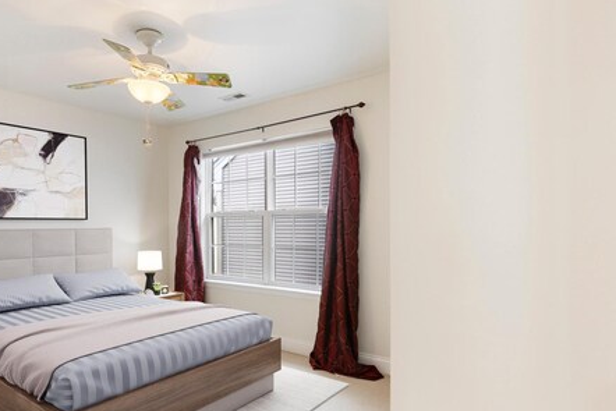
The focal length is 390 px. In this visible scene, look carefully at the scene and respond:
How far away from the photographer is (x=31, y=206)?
3554mm

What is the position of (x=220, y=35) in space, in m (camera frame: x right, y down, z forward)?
(-0.60, -1.14, 2.64)

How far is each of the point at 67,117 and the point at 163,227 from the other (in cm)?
169

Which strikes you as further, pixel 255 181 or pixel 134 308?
pixel 255 181

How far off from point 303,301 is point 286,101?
6.76 feet

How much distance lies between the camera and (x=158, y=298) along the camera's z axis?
3.56 m

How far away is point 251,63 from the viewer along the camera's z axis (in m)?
3.13

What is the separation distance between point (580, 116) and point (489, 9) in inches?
8.7

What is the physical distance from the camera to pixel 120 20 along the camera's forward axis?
7.71ft

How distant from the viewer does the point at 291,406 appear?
2687mm

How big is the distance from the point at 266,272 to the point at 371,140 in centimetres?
182

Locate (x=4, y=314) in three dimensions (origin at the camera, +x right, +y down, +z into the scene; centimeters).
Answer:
(-238, 85, 276)

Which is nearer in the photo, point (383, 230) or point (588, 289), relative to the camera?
point (588, 289)

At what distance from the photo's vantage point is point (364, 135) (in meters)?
3.60

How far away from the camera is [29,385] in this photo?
1.82m

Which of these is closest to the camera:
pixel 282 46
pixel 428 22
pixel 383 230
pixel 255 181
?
pixel 428 22

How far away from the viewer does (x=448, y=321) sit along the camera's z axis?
2.17 ft

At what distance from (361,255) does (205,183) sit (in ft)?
7.34

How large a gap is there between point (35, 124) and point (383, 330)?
152 inches

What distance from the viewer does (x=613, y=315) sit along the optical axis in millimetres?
545

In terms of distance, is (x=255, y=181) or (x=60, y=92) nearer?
(x=60, y=92)

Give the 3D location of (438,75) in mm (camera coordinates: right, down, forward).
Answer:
(215, -216, 692)

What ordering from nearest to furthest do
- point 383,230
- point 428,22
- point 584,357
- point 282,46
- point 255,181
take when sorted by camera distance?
point 584,357 < point 428,22 < point 282,46 < point 383,230 < point 255,181
